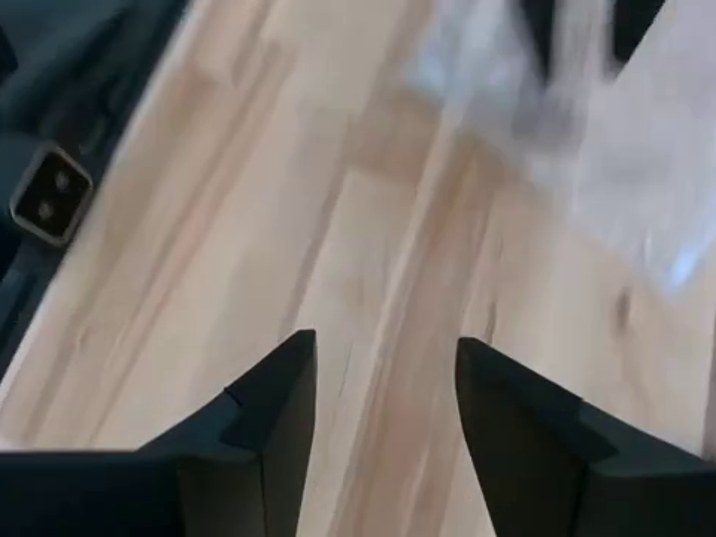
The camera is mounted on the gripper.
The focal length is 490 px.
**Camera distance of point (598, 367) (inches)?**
Its depth is about 10.3 in.

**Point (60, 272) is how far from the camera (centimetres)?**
I'd estimate 27.2 cm.

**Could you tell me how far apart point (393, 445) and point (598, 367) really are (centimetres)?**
~11.8 cm

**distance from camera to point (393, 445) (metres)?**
About 0.249 m from the camera.

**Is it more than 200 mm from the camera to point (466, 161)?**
yes

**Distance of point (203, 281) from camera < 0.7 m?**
yes

